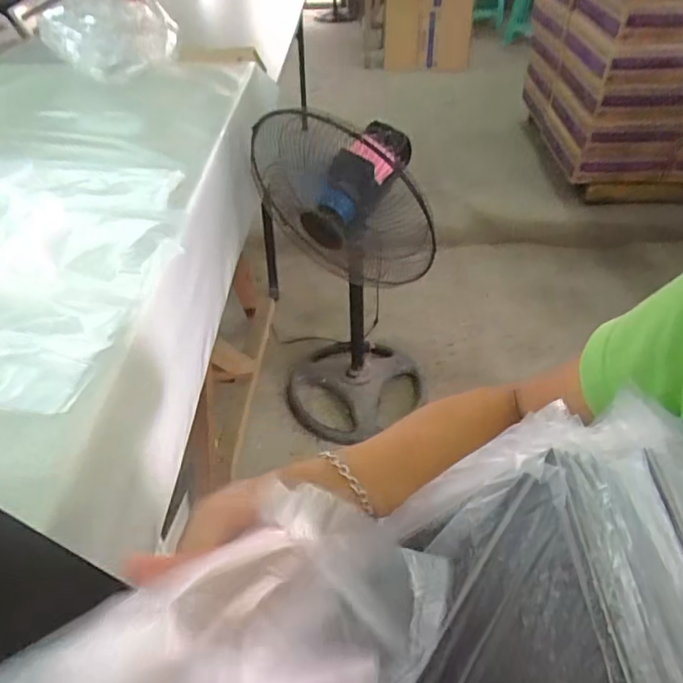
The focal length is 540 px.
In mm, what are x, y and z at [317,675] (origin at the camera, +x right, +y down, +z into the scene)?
(-8, 112, 182)

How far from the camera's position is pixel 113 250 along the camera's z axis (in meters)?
0.621

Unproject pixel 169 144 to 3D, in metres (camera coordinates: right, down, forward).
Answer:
(-0.272, -0.312, 0.857)

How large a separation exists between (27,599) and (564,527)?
1.060 ft

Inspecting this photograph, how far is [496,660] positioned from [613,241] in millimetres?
1938

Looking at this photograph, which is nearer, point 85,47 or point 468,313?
point 85,47

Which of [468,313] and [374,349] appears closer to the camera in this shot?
[374,349]

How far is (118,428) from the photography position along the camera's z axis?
501 mm

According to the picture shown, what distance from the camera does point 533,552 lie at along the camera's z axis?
0.837ft

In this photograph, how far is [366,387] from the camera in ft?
4.790

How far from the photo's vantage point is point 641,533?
237 mm

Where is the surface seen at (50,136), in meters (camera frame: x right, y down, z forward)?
(-0.485, -0.341, 0.903)

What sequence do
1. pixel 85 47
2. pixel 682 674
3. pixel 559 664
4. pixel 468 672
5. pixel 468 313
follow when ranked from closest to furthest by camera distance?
pixel 682 674 < pixel 559 664 < pixel 468 672 < pixel 85 47 < pixel 468 313

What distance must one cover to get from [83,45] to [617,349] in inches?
43.59

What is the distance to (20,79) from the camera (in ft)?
3.696

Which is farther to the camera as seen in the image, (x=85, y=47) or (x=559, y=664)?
(x=85, y=47)

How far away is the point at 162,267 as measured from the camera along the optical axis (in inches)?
23.27

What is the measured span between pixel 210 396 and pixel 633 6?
1501 millimetres

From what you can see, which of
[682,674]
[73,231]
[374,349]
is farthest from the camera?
[374,349]

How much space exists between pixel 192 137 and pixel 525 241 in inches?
55.52

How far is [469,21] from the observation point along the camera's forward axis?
2483 mm

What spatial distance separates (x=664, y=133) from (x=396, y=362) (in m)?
1.162

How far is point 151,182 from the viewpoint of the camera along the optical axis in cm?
72.5
